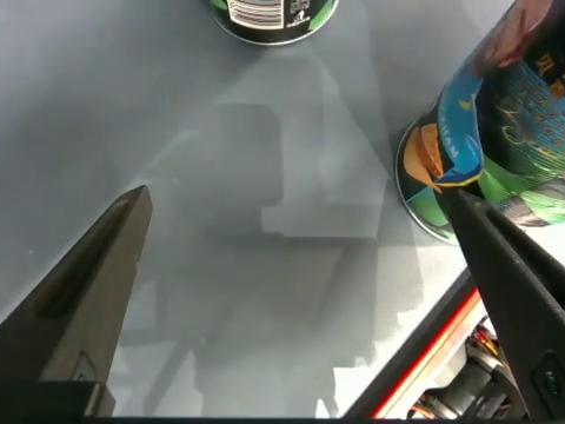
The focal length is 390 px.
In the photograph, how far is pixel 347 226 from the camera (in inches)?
6.74

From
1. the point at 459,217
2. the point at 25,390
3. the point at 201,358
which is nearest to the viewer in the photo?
the point at 25,390

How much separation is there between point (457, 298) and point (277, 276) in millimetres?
77

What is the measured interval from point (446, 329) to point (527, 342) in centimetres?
7.6

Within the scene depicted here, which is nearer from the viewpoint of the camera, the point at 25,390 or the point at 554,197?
the point at 25,390

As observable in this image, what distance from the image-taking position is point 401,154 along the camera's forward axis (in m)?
0.17

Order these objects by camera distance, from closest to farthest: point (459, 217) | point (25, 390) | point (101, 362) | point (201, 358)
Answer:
point (25, 390)
point (101, 362)
point (459, 217)
point (201, 358)

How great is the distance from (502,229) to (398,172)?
68 mm

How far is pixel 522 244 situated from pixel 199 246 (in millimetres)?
122

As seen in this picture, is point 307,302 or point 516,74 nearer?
point 516,74

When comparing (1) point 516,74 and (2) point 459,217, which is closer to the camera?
(1) point 516,74

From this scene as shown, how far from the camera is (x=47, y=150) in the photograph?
0.604 feet

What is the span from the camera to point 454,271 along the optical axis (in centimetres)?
16.6

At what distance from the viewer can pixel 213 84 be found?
0.19m

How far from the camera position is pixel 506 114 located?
10.2cm

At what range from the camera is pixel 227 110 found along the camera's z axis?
0.18 meters

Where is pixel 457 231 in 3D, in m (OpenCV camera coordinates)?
(0.056, 0.006, 0.124)

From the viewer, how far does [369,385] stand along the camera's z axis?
0.16 m

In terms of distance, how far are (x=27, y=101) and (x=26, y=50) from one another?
0.03 metres

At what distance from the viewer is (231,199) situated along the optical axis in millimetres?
176

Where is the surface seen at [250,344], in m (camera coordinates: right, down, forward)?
(-0.014, 0.056, 0.162)

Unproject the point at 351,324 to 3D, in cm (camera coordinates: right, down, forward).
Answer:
(2.9, 4.8, 16.3)
